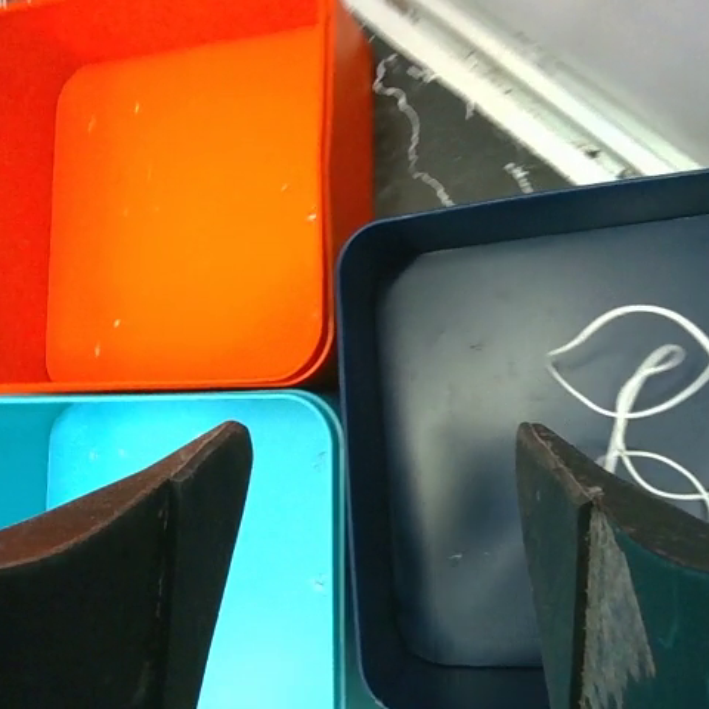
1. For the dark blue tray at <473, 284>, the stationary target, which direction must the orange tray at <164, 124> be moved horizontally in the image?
right
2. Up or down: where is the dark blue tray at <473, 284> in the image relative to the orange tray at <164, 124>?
down
